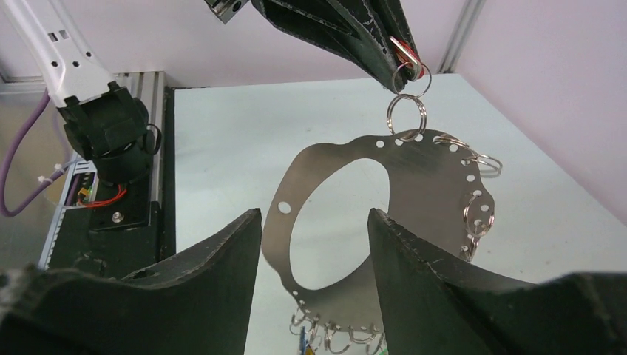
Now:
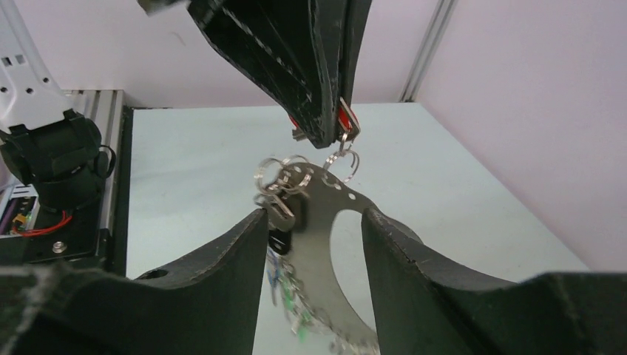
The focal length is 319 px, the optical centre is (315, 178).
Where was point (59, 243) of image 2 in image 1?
[117, 214]
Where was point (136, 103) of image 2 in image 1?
[176, 84]
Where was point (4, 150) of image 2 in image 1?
[68, 128]
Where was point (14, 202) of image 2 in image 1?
[77, 177]
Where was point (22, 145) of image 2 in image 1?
[81, 120]
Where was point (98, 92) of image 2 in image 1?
[142, 74]
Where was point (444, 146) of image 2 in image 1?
[486, 118]
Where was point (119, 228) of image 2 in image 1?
[167, 201]
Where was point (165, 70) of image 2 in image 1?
[202, 50]
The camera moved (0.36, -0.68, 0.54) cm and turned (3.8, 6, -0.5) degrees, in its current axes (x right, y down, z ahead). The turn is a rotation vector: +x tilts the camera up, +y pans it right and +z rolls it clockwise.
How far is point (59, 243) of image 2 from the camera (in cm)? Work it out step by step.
Match in image 1: (117, 214)
Lens distortion: small
Corrected for the turn = (117, 214) rotated by (-3.8, -6, 0.5) degrees = (64, 237)
Disparity in y = 237 − 243 = -6 px, too small to triangulate
Depth by eye ≈ 38.8 cm
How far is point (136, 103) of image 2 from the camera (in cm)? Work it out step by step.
Match in image 1: (176, 84)
Lens distortion: small
Corrected for the turn = (176, 84) rotated by (-3.8, -6, 0.5) degrees = (138, 101)
Disparity in x = 138 − 136 = 2 px, too small to triangulate
Depth by eye ≈ 69.4 cm
